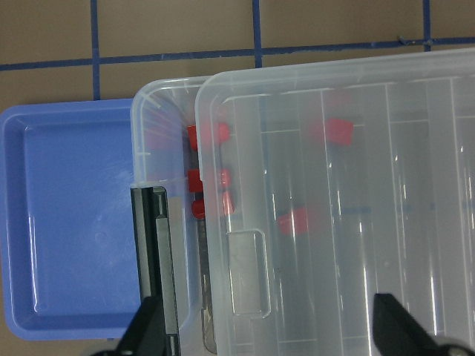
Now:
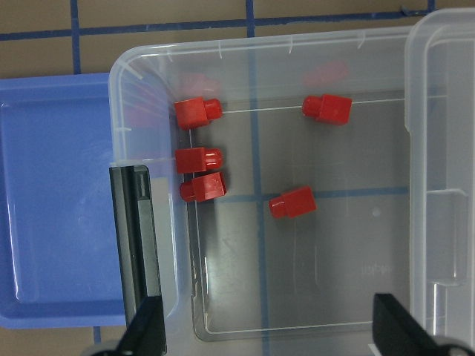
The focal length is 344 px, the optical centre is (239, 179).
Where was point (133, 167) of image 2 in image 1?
[152, 188]
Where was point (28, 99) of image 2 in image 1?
[51, 123]
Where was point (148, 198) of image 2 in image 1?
[166, 216]
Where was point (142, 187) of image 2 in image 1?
[160, 206]
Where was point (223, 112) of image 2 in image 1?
[232, 134]
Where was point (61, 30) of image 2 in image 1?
[83, 59]
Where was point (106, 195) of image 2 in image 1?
[122, 212]
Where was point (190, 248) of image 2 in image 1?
[200, 263]
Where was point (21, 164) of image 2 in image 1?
[42, 183]
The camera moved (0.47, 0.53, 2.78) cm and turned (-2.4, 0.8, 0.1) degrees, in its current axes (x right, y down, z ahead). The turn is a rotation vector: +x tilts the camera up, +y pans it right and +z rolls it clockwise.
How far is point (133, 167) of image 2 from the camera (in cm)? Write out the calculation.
Same point in image 1: (152, 188)
Lens distortion: small
Corrected for the turn = (152, 188) rotated by (2.4, -0.8, -0.1) degrees = (147, 174)
Parallax in x = 147 − 133 = 14 px
Pixels from centre = 147 − 239 = -92 px
Depth = (focal length × move right − pixels from centre × move ahead) / parallax = (344 × 0.47 − (-92) × 2.78) / 14 = (161.68 − (-255.76)) / 14 = 417.44 / 14 = 29.8 cm
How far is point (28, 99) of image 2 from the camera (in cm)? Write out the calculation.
Same point in image 1: (51, 123)
Lens distortion: small
Corrected for the turn = (51, 123) rotated by (2.4, -0.8, -0.1) degrees = (43, 108)
Parallax in x = 43 − 28 = 15 px
Pixels from centre = 43 − 239 = -196 px
Depth = (focal length × move right − pixels from centre × move ahead) / parallax = (344 × 0.47 − (-196) × 2.78) / 15 = (161.68 − (-544.88)) / 15 = 706.56 / 15 = 47.1 cm
